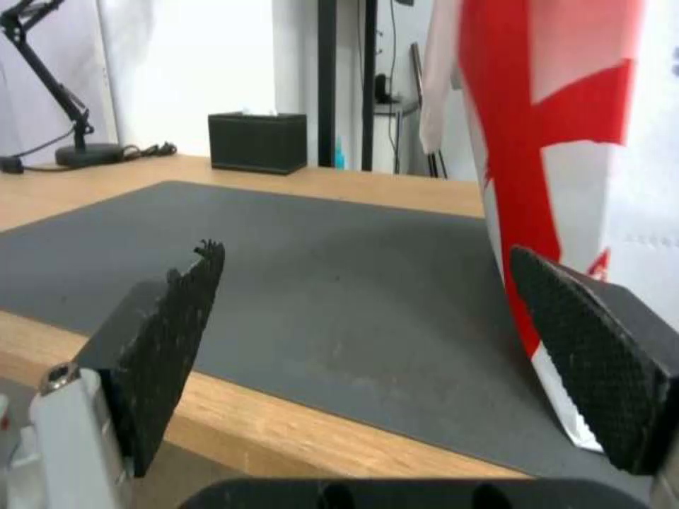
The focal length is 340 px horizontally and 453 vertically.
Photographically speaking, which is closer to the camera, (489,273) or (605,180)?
(605,180)

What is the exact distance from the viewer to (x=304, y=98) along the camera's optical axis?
1029 millimetres

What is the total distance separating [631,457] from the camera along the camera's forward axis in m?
0.077

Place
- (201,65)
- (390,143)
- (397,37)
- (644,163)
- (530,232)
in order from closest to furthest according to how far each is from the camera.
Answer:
(644,163)
(530,232)
(201,65)
(390,143)
(397,37)

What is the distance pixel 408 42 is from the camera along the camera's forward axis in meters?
2.804

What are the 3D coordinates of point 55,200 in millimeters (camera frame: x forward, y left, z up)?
(593, 498, 69)

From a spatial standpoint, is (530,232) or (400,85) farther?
(400,85)

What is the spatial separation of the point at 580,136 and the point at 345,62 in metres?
1.258

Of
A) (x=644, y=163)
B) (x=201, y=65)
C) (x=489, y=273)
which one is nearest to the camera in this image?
(x=644, y=163)

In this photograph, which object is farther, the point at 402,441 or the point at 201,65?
the point at 201,65

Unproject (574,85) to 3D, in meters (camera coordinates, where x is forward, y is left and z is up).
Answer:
(0.195, -0.133, 0.072)

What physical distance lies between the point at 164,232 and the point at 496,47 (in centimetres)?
43.6

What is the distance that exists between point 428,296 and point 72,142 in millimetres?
1207

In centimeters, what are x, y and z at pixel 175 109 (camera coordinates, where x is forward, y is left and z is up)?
(97.4, 47.2, 30.8)

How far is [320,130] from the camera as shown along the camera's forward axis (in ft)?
3.264

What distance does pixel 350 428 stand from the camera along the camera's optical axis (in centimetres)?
21.8

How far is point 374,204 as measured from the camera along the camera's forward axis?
0.595 m

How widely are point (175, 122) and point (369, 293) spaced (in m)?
0.870

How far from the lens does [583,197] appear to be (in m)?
0.195

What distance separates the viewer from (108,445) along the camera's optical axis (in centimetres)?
6.5

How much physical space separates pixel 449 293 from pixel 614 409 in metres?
0.275

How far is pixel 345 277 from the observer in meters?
0.376
